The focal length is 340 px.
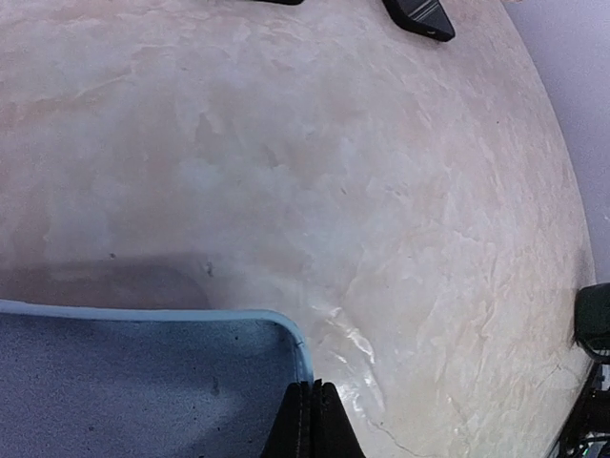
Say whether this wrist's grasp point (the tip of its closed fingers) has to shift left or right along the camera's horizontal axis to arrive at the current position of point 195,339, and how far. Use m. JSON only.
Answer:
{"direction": "left", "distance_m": 0.036}

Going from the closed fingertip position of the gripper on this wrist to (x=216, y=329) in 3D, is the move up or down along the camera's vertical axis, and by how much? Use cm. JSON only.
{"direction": "up", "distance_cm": 1.9}

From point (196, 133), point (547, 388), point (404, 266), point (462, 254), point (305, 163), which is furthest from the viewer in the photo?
point (547, 388)

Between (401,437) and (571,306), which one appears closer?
(401,437)

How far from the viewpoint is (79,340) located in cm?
8.5

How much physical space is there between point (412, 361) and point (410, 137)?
13.0cm

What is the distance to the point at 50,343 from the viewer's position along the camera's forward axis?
80 mm

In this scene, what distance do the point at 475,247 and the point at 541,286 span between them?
13.1 centimetres

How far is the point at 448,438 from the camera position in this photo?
171 mm

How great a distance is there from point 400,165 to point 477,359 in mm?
138

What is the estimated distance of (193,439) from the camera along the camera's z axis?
3.56 inches

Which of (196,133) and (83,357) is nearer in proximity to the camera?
(83,357)

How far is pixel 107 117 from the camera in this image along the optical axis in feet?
0.36

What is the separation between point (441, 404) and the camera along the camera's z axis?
0.564 feet

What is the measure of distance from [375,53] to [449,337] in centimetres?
18.3

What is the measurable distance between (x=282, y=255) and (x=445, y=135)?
0.15 m

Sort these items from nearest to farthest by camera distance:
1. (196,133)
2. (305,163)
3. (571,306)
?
(196,133) → (305,163) → (571,306)

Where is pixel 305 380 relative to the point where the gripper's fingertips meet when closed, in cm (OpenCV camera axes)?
(-0.1, -0.4, 0.3)

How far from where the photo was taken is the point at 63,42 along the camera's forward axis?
10.3 centimetres

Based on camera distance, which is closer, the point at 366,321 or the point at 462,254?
the point at 366,321

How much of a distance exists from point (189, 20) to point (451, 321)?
219mm

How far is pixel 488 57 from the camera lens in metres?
0.30

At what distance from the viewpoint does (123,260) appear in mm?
107

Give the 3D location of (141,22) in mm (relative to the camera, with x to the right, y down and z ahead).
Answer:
(-76, -96, 123)

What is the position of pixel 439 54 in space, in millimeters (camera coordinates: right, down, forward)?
(112, -146, 241)

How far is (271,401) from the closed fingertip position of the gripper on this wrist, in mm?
14

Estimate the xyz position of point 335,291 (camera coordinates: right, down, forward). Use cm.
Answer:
(1.3, 2.8, 14.8)
